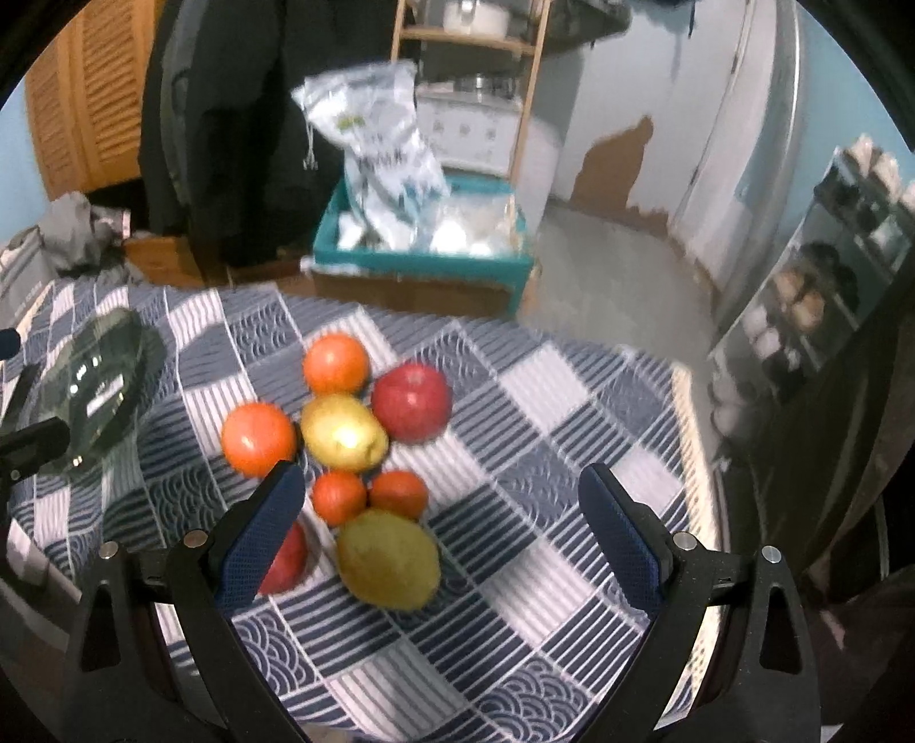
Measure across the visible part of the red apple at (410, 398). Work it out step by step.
Actual size ≈ 6.5 cm
Edge pixels: (395, 369), (432, 438)
Apparent size = √((432 − 395)² + (438 − 369)²) = 78 px
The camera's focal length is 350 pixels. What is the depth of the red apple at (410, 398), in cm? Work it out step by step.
Depth = focal length × actual size ÷ apparent size = 350 × 6.5 ÷ 78 = 29.2 cm
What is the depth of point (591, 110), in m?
1.083
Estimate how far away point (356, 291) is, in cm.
55.3
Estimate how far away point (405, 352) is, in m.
0.359
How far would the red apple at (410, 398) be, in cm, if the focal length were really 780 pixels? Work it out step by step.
Depth = focal length × actual size ÷ apparent size = 780 × 6.5 ÷ 78 = 65.0 cm
